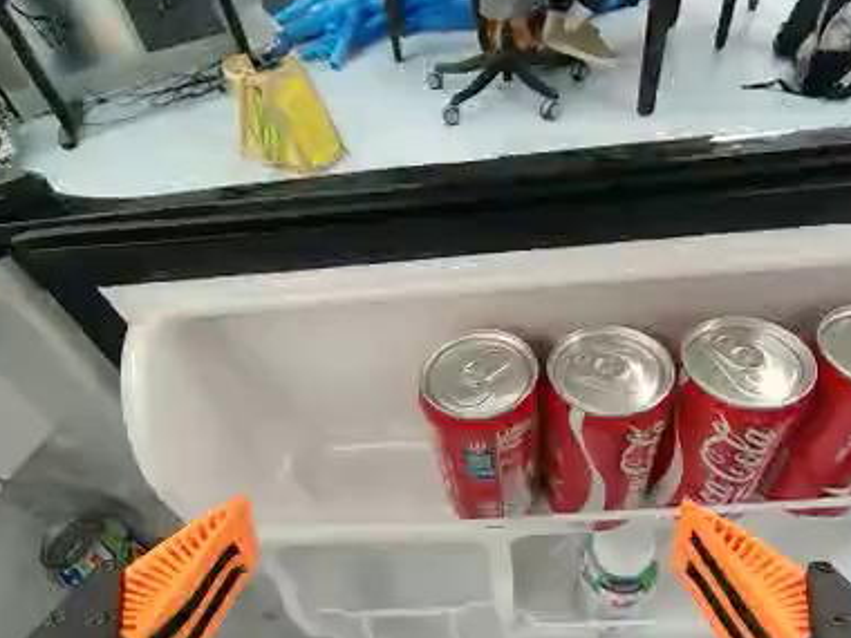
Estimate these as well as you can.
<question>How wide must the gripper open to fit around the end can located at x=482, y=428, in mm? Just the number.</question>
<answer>48</answer>
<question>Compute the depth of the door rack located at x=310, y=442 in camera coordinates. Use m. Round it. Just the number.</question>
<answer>0.33</answer>
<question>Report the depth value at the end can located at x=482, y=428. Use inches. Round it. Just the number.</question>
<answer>9</answer>
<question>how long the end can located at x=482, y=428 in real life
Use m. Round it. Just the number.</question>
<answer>0.10</answer>
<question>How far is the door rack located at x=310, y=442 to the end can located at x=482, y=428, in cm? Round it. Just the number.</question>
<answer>15</answer>
